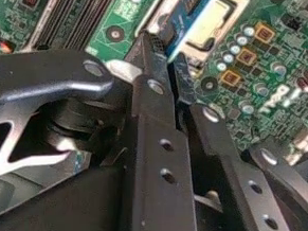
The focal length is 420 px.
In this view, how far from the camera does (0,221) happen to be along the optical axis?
68mm

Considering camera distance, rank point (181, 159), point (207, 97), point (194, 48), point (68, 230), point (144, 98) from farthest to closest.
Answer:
point (207, 97) → point (194, 48) → point (144, 98) → point (181, 159) → point (68, 230)

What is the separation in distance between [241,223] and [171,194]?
16 millimetres

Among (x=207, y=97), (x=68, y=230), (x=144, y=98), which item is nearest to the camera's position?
(x=68, y=230)

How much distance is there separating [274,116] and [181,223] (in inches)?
9.88

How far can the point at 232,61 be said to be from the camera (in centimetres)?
28.8

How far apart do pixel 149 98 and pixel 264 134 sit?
22.2 cm

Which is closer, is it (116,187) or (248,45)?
(116,187)

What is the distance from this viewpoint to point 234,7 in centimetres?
26.2

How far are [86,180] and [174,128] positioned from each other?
0.100 feet

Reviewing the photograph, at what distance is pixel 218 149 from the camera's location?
113 millimetres

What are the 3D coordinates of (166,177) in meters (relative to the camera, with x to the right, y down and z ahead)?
(0.003, 0.013, 0.090)

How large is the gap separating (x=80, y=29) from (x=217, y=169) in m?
0.189

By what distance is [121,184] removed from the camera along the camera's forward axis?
8.8cm

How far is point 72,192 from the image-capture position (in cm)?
8.1

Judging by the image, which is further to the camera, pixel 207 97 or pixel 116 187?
pixel 207 97

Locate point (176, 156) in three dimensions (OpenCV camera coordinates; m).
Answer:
(0.005, 0.009, 0.096)

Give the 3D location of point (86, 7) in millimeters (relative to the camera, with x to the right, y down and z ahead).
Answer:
(-43, -68, 259)

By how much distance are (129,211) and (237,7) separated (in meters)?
0.212

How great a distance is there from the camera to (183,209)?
0.266 feet

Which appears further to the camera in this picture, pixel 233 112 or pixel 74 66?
pixel 233 112

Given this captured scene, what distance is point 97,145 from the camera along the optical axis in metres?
0.118

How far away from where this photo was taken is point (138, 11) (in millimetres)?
268
